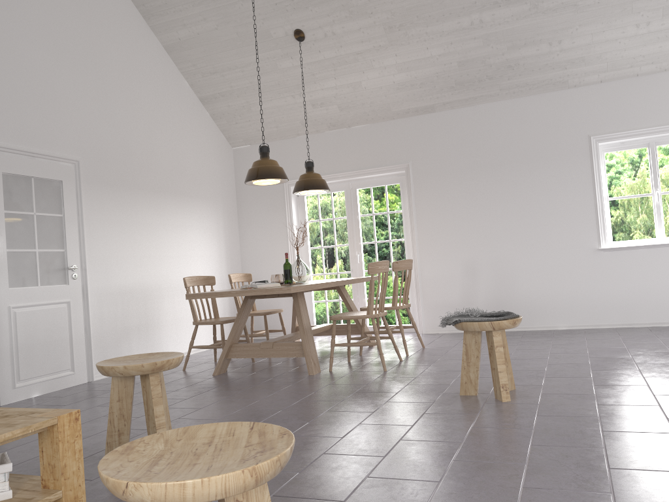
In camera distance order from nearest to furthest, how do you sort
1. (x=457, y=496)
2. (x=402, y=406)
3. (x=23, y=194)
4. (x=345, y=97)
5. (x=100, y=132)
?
(x=457, y=496) → (x=402, y=406) → (x=23, y=194) → (x=100, y=132) → (x=345, y=97)

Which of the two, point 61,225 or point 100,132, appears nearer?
point 61,225

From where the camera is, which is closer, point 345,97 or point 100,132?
point 100,132

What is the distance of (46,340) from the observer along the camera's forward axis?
4.95 m

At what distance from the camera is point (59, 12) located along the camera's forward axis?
538cm

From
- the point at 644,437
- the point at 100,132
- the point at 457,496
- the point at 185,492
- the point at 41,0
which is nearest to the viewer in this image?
the point at 185,492

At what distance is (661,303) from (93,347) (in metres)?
5.71

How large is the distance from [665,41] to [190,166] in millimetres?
5318

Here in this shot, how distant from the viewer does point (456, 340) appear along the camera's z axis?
621 centimetres

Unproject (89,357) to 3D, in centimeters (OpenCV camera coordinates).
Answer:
(-227, 99, 538)

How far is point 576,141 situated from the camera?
6.36 meters

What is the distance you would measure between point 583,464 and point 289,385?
251cm

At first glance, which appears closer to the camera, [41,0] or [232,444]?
[232,444]

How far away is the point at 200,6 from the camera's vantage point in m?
6.25

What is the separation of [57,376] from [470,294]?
14.5 ft

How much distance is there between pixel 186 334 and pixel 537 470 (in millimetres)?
5095

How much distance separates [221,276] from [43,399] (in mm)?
3105

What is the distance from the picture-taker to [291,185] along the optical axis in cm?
770

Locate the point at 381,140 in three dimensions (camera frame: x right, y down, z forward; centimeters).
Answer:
(59, -138, 720)

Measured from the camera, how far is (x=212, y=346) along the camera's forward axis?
216 inches

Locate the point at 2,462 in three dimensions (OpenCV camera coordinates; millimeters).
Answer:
(-996, 635, 1741)

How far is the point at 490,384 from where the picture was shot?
12.9ft

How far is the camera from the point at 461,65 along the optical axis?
20.8 feet
